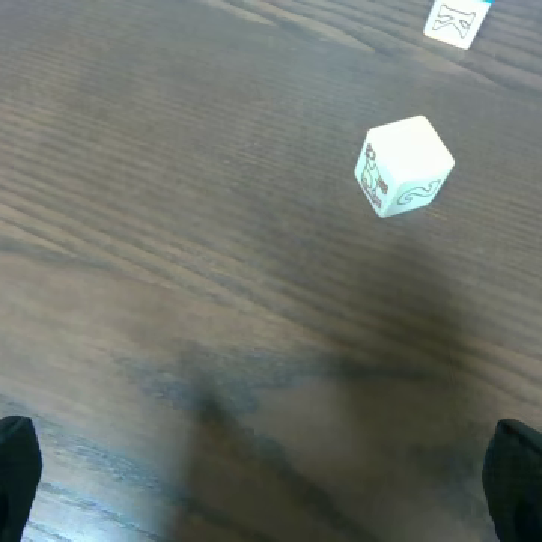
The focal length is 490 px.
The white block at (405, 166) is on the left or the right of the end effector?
right
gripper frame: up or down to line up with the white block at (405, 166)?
up
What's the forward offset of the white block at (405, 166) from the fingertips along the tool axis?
approx. 13.5 cm
